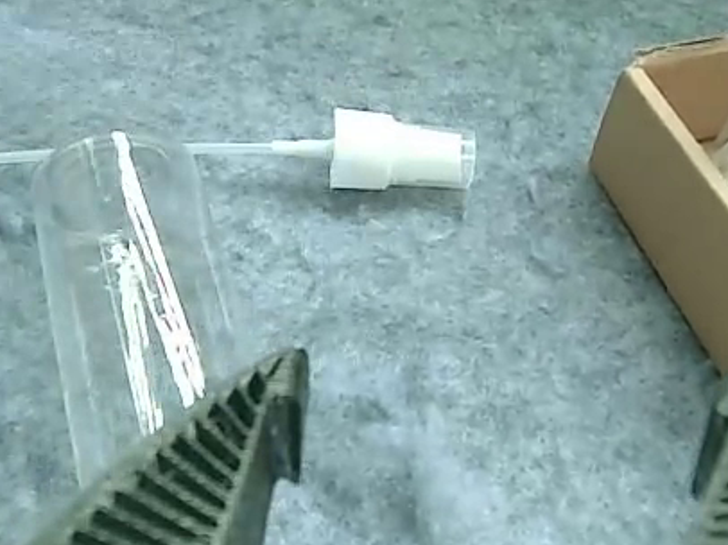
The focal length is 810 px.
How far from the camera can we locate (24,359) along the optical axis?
20.2 centimetres

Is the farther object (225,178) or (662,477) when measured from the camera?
(225,178)

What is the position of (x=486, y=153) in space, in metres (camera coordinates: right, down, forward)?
(0.039, -0.038, 0.252)

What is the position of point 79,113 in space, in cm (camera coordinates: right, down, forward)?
(-8.8, -4.9, 24.8)

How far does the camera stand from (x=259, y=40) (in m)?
0.274

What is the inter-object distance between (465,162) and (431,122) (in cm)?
2.9

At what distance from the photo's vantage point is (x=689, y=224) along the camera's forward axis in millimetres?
208

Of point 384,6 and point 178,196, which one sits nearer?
point 178,196

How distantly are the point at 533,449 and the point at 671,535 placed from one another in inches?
1.39

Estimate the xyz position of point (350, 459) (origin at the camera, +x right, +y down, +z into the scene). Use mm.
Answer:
(-3, 44, 194)

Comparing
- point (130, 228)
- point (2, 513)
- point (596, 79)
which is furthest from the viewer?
point (596, 79)

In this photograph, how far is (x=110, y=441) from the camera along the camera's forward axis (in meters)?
0.192

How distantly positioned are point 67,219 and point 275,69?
8.5cm

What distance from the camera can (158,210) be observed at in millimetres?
230

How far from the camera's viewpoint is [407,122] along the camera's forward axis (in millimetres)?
257

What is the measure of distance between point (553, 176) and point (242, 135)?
97 millimetres

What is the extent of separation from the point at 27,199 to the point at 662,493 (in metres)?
0.184

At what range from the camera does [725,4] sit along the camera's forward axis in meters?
0.304

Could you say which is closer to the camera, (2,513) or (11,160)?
(2,513)

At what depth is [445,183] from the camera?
23.7 cm

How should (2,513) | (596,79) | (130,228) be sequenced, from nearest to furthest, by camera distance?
1. (2,513)
2. (130,228)
3. (596,79)

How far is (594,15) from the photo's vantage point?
0.968 ft

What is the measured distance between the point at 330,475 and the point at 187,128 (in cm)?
11.8
